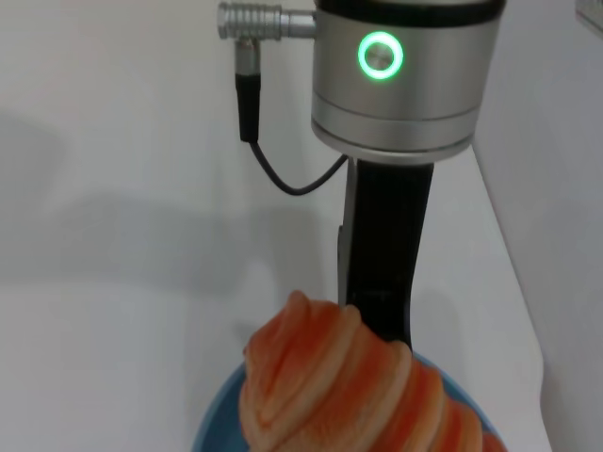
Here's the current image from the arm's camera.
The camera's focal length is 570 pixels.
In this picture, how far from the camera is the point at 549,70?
19 inches from the camera.

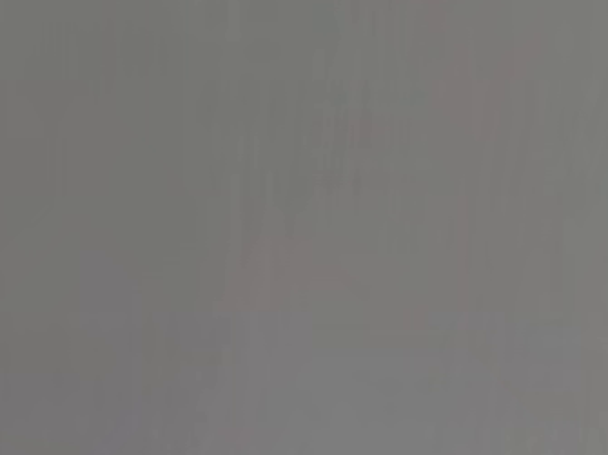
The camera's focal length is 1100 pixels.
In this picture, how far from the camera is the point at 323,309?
13 inches from the camera.

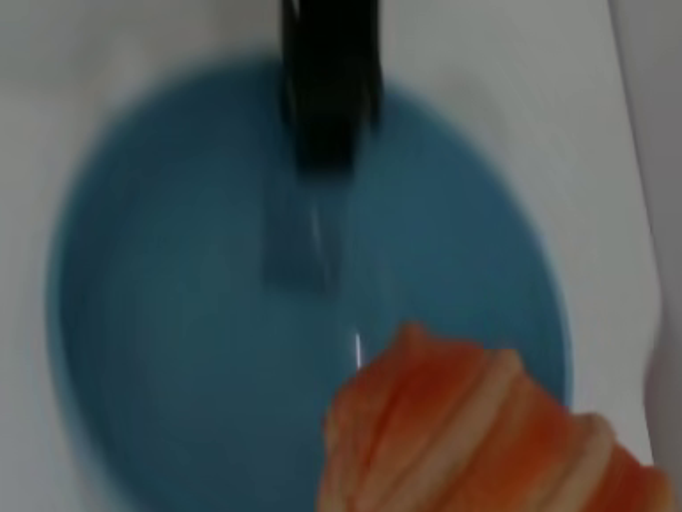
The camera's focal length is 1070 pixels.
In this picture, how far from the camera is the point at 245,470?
14 inches from the camera.

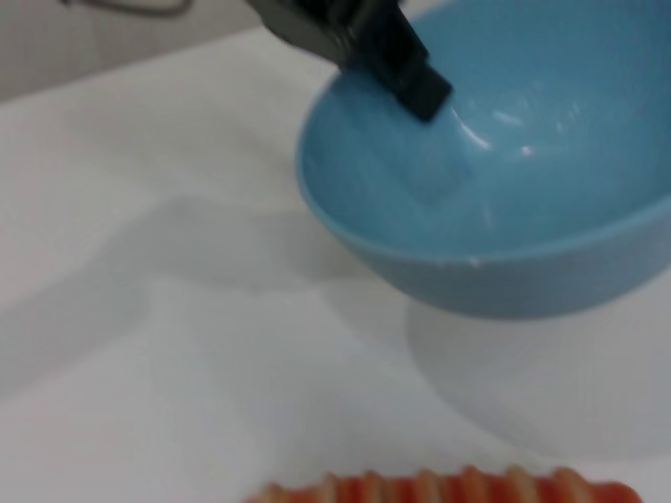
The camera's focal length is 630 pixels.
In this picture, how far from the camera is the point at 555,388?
10 inches from the camera.

